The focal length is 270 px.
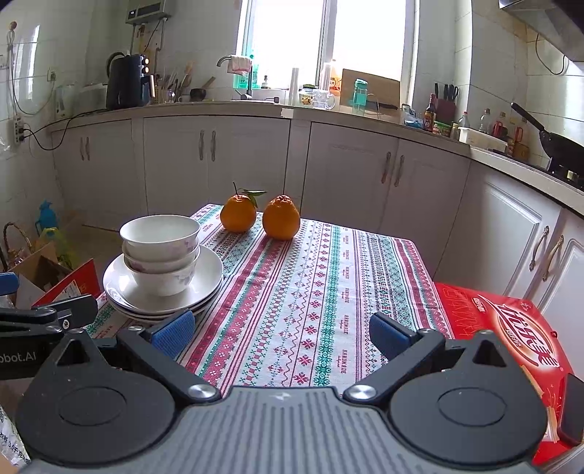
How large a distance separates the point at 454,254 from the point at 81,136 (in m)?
2.112

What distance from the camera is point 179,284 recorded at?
337 millimetres

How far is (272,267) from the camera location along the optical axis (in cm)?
48.9

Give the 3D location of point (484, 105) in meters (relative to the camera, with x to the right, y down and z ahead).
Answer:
(1.085, -0.783, 1.002)

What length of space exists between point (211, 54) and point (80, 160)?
1038mm

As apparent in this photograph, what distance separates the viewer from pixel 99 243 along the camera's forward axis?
1.504 m

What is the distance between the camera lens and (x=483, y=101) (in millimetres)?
998

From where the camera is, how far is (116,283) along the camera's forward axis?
338 millimetres

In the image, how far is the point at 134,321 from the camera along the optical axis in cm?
32.6

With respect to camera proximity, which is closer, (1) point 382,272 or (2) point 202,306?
(2) point 202,306

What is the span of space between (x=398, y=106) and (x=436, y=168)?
0.526 metres

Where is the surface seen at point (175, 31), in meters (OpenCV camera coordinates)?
(-0.704, -1.434, 1.238)

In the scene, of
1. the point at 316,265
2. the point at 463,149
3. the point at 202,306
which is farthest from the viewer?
the point at 463,149

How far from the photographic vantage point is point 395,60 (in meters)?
1.286

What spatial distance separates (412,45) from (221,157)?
138.3 cm

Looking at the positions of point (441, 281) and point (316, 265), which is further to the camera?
point (441, 281)

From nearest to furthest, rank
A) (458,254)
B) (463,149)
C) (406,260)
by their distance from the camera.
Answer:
(406,260)
(463,149)
(458,254)

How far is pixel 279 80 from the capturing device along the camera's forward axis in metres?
1.448

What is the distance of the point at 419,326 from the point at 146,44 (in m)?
2.121

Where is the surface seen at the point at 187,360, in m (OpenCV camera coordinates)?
(-0.114, 0.130, 0.290)

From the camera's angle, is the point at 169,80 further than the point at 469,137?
Yes

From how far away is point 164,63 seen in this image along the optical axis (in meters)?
1.354

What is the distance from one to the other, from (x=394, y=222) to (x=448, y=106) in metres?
0.819
